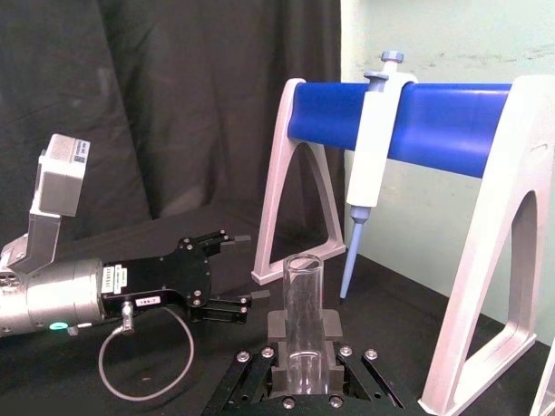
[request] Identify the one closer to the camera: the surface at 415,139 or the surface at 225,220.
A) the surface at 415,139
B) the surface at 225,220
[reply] A
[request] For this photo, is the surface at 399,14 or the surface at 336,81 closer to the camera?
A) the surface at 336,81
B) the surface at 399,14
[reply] B
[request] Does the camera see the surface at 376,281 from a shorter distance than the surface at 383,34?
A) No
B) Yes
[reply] B
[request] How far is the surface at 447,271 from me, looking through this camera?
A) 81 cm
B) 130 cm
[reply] A
